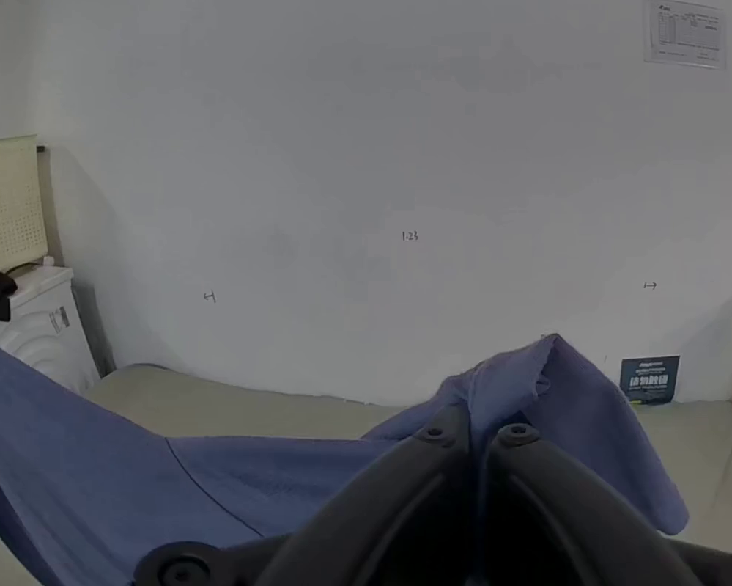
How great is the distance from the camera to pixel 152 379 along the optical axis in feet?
4.296

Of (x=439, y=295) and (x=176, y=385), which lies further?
(x=176, y=385)

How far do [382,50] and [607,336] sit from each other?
909mm

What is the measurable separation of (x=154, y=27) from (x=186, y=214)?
1.897 ft

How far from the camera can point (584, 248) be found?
0.880 meters

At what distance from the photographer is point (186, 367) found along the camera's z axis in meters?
1.409

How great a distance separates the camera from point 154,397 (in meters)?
1.210

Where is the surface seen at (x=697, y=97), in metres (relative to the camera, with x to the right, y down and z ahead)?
(0.743, -0.445, 0.661)

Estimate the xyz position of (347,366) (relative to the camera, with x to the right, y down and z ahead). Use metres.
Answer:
(-0.057, 0.207, 1.190)

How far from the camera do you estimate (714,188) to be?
72.1 cm

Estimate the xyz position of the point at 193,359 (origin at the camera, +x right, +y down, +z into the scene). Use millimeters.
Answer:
(-601, 235, 1382)

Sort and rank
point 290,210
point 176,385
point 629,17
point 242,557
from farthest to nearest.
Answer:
point 176,385, point 290,210, point 629,17, point 242,557

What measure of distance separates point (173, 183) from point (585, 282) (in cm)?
118.3

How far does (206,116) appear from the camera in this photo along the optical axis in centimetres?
105.6

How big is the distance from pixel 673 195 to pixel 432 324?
2.253 feet

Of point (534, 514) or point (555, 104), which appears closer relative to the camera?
point (534, 514)

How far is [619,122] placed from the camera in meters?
0.751

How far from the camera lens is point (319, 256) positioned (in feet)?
3.577

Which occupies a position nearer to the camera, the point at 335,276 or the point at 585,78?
the point at 585,78

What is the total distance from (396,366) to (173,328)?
2.548ft

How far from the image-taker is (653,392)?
0.945 metres

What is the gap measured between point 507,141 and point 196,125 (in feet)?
2.779

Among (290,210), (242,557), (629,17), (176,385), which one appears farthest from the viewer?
(176,385)
